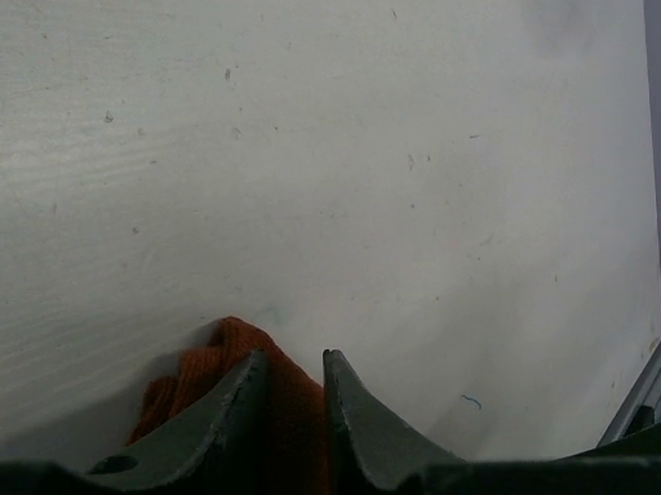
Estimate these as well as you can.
Where along the depth axis is the brown cloth at pixel (289, 426), counting from the camera? Measure in m.
Approximately 0.147 m.

dist pixel (409, 92) to the brown cloth at pixel (289, 426)? Measure in m.
Approximately 0.160 m.

What's the depth of pixel (409, 92) in this frame? Measure in m.
Approximately 0.235 m.

Determine whether pixel (293, 70) is located at a distance greater than 0.1 m from the camera. Return a boolean.
True

How far into the scene is pixel (105, 355), counting from the camera? Measure in m.
Approximately 0.133 m.

Depth reading at pixel (313, 227)? Measure in m.
Approximately 0.189 m.

Work out how far pixel (105, 355) is from pixel (403, 282). Measure in m.
Approximately 0.134 m.

